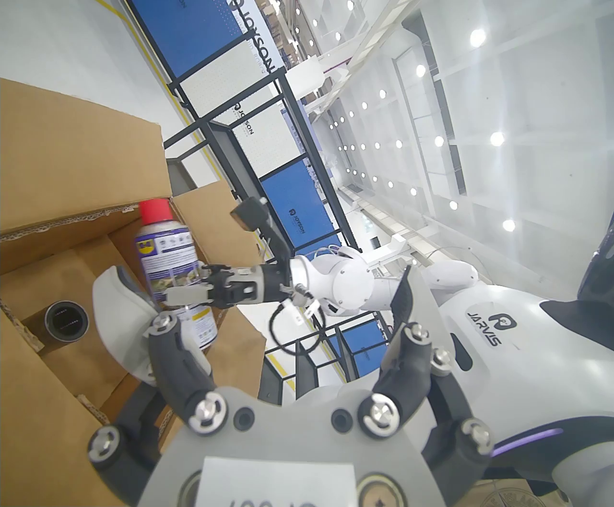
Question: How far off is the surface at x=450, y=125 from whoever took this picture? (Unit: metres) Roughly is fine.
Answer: 4.57 m

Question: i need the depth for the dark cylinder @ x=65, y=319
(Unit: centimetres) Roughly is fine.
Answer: 26 cm

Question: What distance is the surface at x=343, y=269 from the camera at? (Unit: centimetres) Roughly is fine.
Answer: 33 cm

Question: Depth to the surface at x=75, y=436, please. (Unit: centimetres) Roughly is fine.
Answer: 15 cm

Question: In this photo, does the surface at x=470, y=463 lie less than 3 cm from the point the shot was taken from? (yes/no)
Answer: no

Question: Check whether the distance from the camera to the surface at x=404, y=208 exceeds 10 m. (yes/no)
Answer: no

